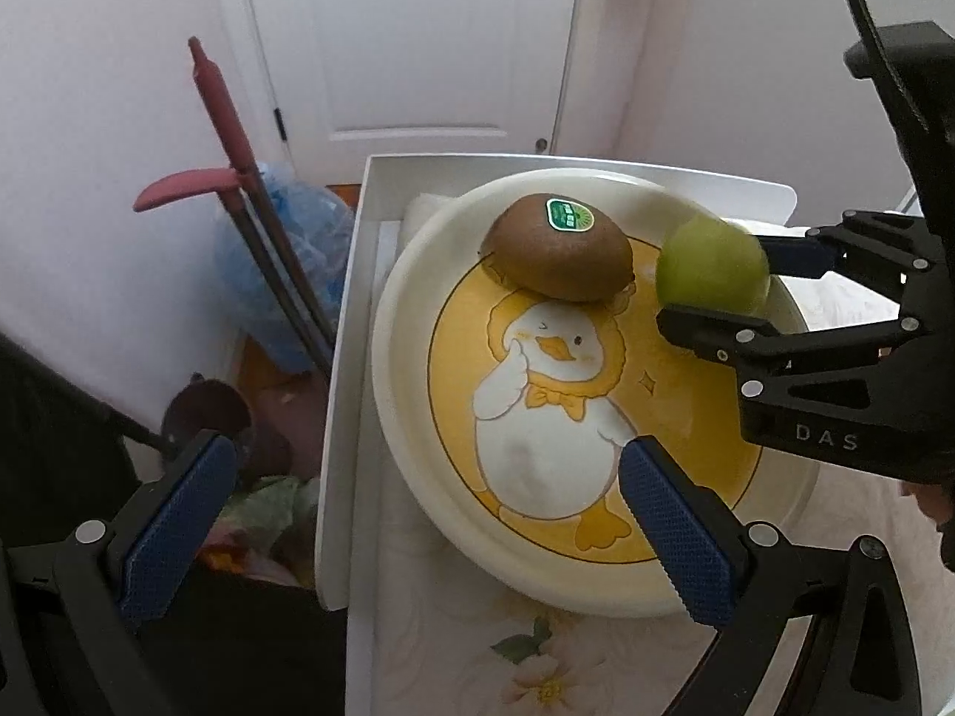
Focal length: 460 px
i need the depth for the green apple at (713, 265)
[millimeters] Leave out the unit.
160
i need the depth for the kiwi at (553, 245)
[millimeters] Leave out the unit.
179
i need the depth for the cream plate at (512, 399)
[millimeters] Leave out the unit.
178
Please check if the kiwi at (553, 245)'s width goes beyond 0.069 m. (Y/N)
N
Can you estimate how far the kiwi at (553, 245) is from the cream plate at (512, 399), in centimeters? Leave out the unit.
6.4
